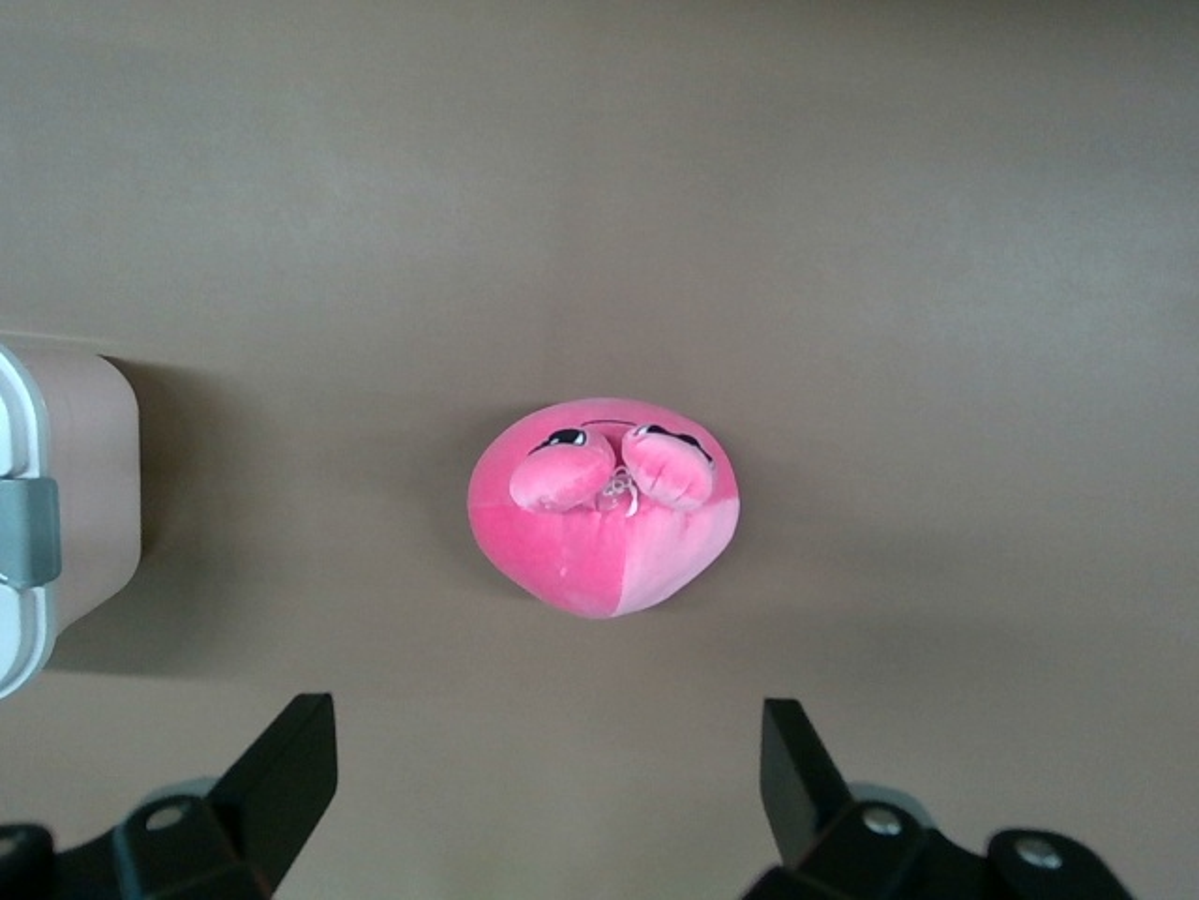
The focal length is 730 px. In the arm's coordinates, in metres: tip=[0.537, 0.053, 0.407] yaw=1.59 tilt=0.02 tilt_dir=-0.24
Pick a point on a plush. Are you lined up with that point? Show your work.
Plush: at (606, 501)
Going straight down, the gripper lands at: (581, 507)
Offset right in the picture ≈ 0.013 m
Offset up in the picture ≈ -0.001 m
Picture right, in the arm's axes = (cos(yaw), sin(yaw)) = (cos(1.59), sin(1.59)) = (-0.019, 1.000)
Picture up, in the arm's axes = (-sin(yaw), cos(yaw)) = (-1.000, -0.019)
Move = offset right × picture right + offset up × picture up = 0.013 × (-0.019, 1.000) + (-0.001) × (-1.000, -0.019) = (0.001, 0.013) m
Goal = tip + move = (0.537, 0.053) + (0.001, 0.013) = (0.538, 0.066) m
Distance to move = √(0.001² + 0.013²) = 0.013 m
Lined up (within 0.02 m)? 0.013 < 0.02, so yes
